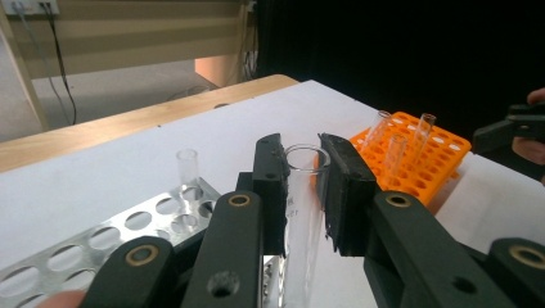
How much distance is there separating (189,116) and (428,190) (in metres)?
0.40

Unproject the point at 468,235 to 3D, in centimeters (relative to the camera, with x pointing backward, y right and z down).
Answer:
(-33.6, 23.8, 9.9)

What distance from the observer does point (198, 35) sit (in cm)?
168.1

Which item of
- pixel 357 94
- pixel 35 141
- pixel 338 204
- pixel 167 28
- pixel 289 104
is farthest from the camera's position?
pixel 167 28

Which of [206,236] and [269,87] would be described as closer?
[206,236]

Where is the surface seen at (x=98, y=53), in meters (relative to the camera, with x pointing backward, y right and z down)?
(-1.381, -0.868, -0.505)

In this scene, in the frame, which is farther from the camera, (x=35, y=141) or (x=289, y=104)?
(x=289, y=104)

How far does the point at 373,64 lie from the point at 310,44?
0.39 metres

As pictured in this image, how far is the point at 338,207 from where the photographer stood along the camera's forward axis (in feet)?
0.28

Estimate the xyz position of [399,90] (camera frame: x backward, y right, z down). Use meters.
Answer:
(-1.131, 0.516, -0.260)

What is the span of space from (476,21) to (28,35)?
170.3cm

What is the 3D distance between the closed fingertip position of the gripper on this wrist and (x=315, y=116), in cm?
43.7

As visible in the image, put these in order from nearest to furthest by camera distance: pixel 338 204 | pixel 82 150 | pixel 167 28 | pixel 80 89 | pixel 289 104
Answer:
pixel 338 204, pixel 82 150, pixel 289 104, pixel 167 28, pixel 80 89

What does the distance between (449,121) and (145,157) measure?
1.05 metres

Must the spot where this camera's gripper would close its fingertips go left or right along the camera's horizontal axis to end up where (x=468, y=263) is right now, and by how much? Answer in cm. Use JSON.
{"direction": "right", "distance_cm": 2.8}

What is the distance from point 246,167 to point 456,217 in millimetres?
283

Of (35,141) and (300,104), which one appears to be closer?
(35,141)

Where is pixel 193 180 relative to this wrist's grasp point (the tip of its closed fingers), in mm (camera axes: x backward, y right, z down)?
(-113, -73, 19)

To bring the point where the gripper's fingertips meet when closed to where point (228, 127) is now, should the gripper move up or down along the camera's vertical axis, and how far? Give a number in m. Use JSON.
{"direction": "up", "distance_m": 0.046}

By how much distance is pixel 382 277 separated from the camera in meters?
0.07

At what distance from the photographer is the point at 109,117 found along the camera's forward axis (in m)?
0.47

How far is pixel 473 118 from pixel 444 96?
0.12m

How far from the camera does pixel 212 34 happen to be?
5.686ft

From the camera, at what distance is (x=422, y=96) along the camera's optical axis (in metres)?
1.07

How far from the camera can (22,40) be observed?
45.84 inches

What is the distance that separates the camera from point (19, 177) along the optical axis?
1.037 ft

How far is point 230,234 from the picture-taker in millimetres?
62
